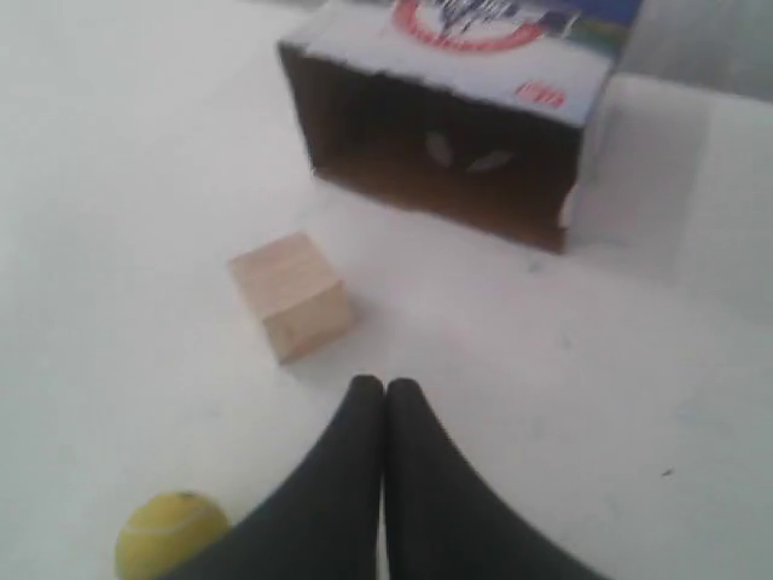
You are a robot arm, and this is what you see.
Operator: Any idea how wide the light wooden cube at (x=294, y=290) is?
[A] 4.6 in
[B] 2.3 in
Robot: [B] 2.3 in
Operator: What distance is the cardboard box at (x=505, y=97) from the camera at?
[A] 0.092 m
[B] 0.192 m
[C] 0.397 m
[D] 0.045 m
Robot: [C] 0.397 m
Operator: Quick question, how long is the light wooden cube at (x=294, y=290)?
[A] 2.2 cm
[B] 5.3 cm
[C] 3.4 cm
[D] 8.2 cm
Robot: [D] 8.2 cm
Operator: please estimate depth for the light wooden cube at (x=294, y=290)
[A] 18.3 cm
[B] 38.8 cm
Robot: [B] 38.8 cm
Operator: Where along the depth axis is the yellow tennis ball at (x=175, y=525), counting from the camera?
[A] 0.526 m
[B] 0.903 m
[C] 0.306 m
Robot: [C] 0.306 m
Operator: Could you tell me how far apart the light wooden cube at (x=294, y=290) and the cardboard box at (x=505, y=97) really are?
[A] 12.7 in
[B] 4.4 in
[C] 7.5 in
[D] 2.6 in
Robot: [C] 7.5 in
